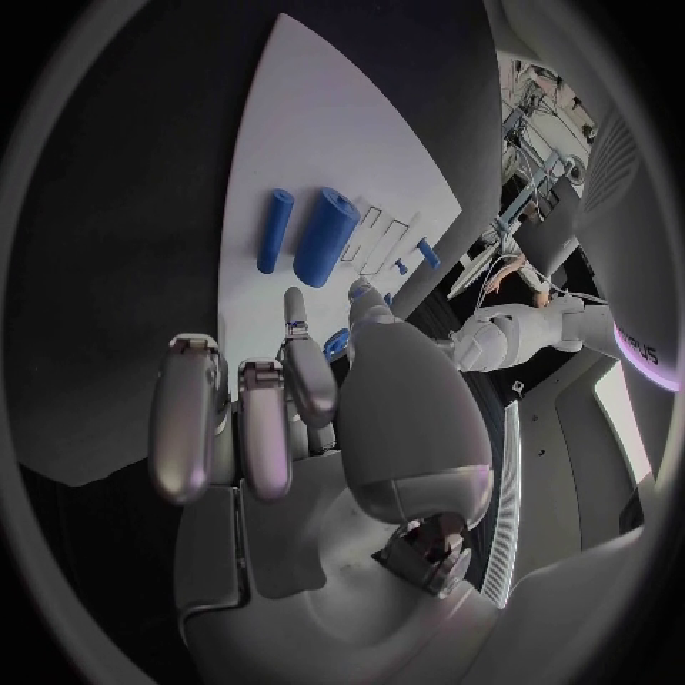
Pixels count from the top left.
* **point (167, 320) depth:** 0.12 metres.
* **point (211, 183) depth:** 0.08 metres.
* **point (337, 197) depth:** 0.12 metres.
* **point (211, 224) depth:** 0.10 metres.
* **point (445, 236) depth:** 0.36 metres.
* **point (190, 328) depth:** 0.14 metres.
